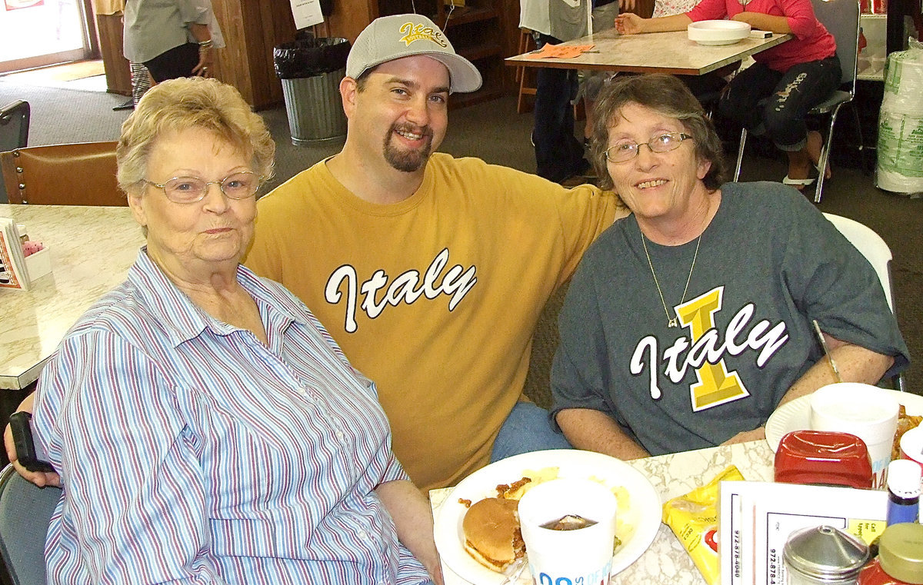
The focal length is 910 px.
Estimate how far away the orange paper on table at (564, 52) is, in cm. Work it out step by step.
Edges: (532, 51), (591, 51)
True size ≈ 27.9 cm
Size in the image = 591 - 532 = 59 px
Depth = focal length * true size / size in the image = 910 * 27.9 / 59 = 430.3 cm
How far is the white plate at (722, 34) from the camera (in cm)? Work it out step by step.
Edges: (687, 31), (751, 31)
True size ≈ 29.5 cm
Size in the image = 751 - 687 = 64 px
Depth = focal length * true size / size in the image = 910 * 29.5 / 64 = 419.5 cm
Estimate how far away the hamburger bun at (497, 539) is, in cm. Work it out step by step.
Edges: (493, 497), (493, 570)
True size ≈ 9.1 cm
Size in the image = 570 - 497 = 73 px
Depth = focal length * true size / size in the image = 910 * 9.1 / 73 = 113.4 cm
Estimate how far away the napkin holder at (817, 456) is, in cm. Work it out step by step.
Edges: (775, 455), (871, 462)
True size ≈ 10.6 cm
Size in the image = sqrt((871 - 775)^2 + (462 - 455)^2) = 96 px
Depth = focal length * true size / size in the image = 910 * 10.6 / 96 = 100.5 cm
